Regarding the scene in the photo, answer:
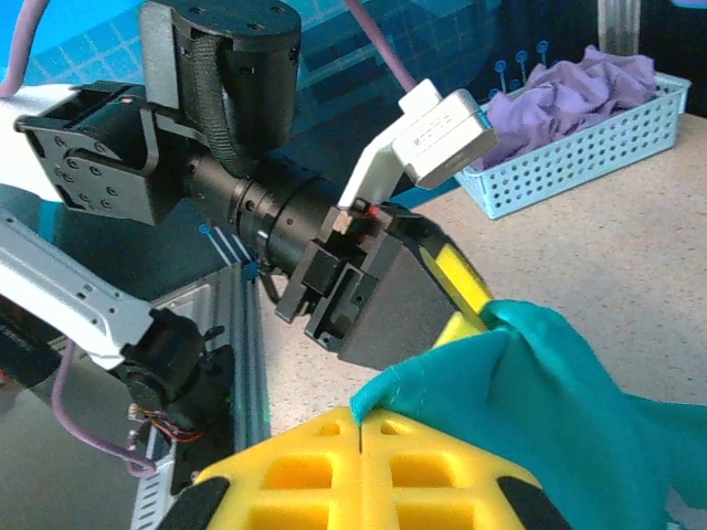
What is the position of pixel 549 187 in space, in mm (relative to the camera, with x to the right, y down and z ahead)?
(265, -112, 586)

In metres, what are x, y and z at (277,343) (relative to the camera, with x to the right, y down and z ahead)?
(-0.103, 0.100, 0.579)

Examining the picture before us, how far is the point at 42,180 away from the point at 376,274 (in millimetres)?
208

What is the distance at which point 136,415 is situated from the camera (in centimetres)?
47.9

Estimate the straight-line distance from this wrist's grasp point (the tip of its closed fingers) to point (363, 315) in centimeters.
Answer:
9.5

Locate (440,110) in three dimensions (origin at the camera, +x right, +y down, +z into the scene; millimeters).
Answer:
(38, -71, 192)

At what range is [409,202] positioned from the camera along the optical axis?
0.738 m

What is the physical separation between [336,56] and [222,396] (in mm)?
498

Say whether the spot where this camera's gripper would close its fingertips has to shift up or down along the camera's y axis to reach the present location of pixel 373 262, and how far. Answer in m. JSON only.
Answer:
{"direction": "up", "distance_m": 0.038}

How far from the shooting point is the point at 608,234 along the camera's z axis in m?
0.512

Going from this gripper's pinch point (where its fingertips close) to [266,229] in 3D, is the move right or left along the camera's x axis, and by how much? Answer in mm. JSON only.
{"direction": "left", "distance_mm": 47}

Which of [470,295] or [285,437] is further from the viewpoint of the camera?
[470,295]

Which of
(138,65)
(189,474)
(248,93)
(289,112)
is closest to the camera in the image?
(248,93)

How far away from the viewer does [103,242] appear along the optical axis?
27.77 inches

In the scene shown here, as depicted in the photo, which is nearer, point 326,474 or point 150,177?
point 326,474

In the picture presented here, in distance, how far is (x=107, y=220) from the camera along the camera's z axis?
27.11 inches

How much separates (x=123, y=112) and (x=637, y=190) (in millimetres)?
583

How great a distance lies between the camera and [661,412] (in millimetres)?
300

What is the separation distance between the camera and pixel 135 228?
70.6cm

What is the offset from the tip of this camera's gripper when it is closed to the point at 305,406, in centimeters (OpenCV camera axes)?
(-5.7, 11.9, 39.0)

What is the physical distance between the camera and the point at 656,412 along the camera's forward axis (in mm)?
300

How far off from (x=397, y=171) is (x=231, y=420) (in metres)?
0.401

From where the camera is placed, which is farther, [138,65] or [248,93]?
[138,65]

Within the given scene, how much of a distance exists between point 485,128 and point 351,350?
4.50 inches

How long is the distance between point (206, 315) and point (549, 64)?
2.281 feet

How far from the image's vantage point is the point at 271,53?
0.604 ft

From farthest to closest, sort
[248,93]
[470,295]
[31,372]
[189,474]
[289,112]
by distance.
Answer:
[31,372]
[189,474]
[470,295]
[289,112]
[248,93]
